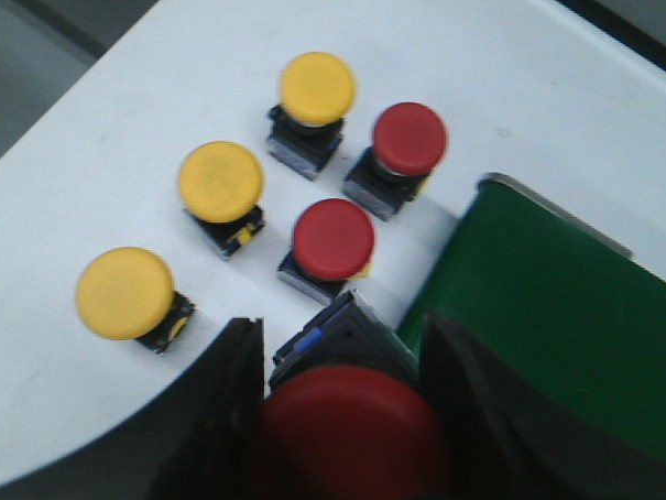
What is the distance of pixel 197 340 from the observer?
0.29 metres

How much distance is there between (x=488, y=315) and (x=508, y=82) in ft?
0.62

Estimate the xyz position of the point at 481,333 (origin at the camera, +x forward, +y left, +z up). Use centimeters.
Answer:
(24.5, -6.7, -3.7)

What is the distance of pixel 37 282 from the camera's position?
0.29 m

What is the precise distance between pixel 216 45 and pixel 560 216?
0.23 m

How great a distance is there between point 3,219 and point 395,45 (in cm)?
25.7

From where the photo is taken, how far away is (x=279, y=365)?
0.440ft

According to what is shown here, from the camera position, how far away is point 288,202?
319 millimetres

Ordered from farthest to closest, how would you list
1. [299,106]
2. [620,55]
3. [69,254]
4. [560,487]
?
[620,55]
[69,254]
[299,106]
[560,487]

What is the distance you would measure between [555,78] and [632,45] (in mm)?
71

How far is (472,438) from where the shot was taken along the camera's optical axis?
3.60 inches

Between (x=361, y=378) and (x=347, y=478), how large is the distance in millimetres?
17

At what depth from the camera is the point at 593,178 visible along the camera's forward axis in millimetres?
351

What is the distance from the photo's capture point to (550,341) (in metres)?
0.25

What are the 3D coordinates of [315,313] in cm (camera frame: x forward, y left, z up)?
(30.6, 1.0, -3.6)

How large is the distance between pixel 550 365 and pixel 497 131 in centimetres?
16.6

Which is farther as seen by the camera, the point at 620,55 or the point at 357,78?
the point at 620,55

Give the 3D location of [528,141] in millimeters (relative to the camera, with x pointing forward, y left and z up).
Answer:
(351, -128, 71)

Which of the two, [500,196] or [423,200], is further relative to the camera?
[423,200]

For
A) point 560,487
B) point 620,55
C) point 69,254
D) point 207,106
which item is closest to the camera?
point 560,487

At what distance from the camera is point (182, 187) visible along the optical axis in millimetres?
237

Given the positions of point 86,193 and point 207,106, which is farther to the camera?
point 207,106

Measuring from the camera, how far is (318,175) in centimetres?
32.6
